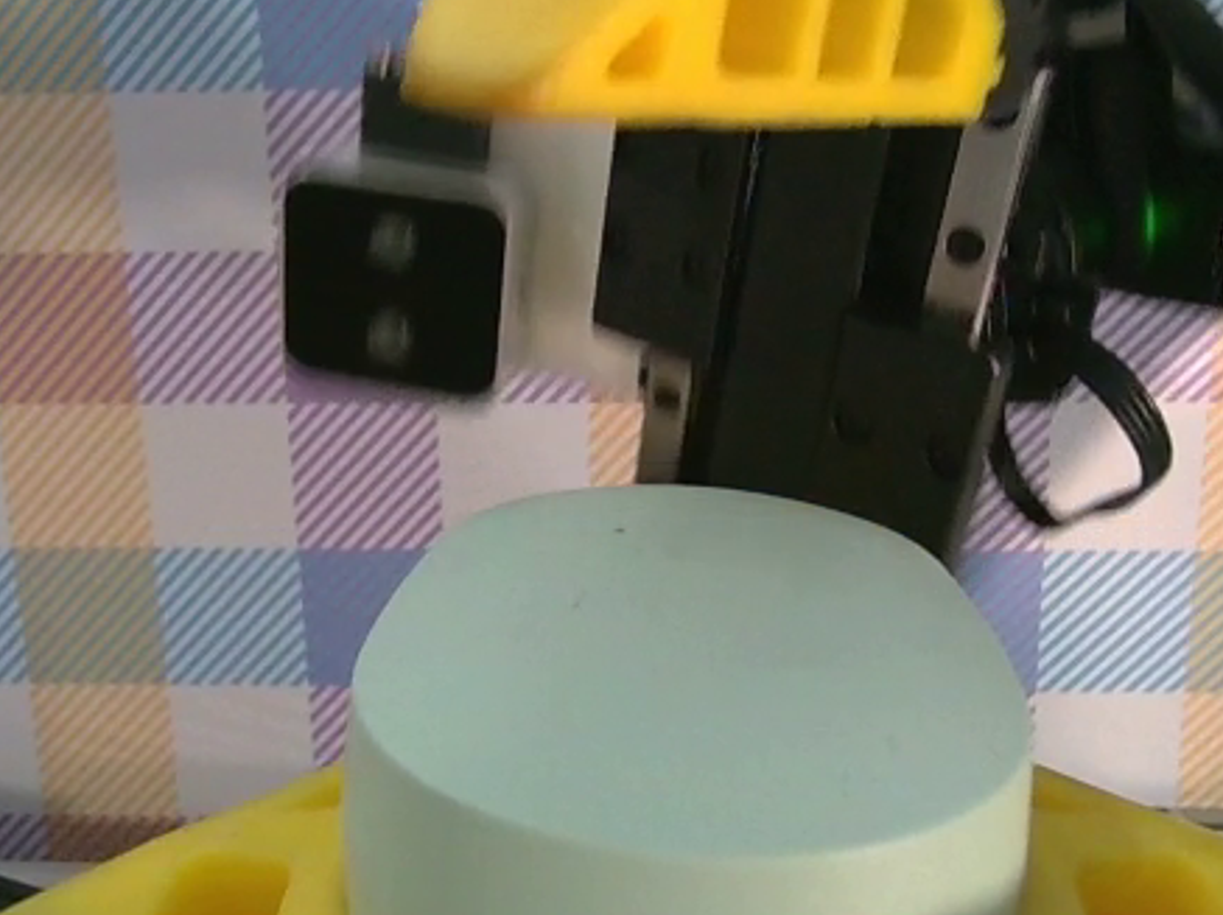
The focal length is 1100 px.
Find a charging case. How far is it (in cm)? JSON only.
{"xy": [687, 773], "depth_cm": 5.5}
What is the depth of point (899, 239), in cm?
16.8
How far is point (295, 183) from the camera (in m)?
0.194
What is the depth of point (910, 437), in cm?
16.2
